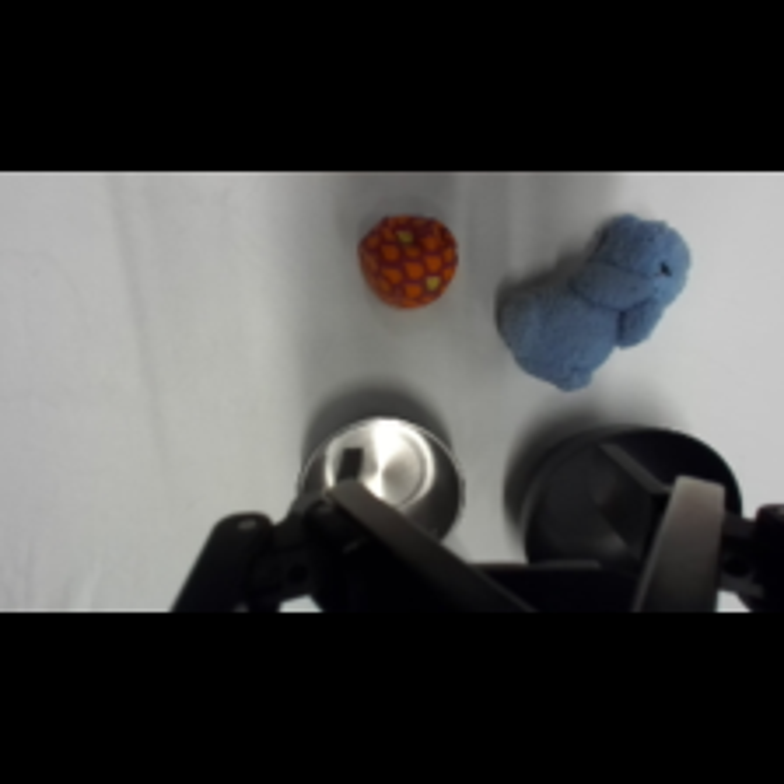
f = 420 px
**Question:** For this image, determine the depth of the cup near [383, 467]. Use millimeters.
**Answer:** Seen from the camera, the cup near [383, 467] lies at a depth of 377 millimeters.

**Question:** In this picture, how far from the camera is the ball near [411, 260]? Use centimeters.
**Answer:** From the viewpoint of this photo, the ball near [411, 260] is 28.8 centimeters away.

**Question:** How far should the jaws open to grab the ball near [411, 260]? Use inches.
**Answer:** Measured across, the ball near [411, 260] comes to 2.6 inches.

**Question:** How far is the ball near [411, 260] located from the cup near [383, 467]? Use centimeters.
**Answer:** A straight line from the ball near [411, 260] to the cup near [383, 467] would be 18.0 centimeters long.

